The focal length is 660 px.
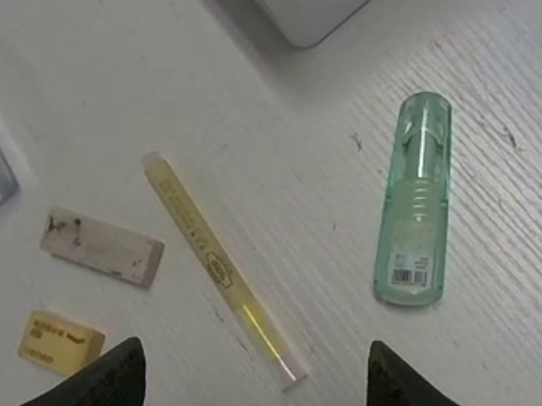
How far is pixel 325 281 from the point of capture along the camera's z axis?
272 millimetres

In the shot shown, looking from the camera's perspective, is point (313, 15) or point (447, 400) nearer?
point (447, 400)

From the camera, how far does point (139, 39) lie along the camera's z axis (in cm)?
31.7

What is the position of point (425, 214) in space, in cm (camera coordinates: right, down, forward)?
(6.0, 0.5, 25.3)

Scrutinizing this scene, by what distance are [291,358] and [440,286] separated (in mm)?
68

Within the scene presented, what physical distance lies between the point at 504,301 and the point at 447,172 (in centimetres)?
5.5

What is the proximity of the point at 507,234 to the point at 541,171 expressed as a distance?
28 mm

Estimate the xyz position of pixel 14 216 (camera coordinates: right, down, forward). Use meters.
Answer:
(-0.123, 0.007, 0.317)

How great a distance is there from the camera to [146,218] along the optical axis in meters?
0.298

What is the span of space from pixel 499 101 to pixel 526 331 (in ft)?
0.304

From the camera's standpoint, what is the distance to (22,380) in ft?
0.983

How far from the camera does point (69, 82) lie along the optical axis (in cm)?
32.2

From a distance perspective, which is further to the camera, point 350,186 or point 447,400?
point 350,186

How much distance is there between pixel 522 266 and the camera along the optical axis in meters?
0.253

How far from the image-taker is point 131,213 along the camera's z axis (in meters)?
0.301

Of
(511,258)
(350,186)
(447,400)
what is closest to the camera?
(447,400)

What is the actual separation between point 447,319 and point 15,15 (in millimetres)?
254

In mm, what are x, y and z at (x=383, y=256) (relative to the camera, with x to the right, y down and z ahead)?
(44, 21, 257)

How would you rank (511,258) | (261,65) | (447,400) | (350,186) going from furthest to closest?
(261,65), (350,186), (511,258), (447,400)

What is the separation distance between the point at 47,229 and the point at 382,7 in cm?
17.6

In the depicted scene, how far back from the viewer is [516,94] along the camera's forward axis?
0.267 metres

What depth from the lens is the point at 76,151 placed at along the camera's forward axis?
314 millimetres

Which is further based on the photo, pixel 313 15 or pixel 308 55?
pixel 308 55
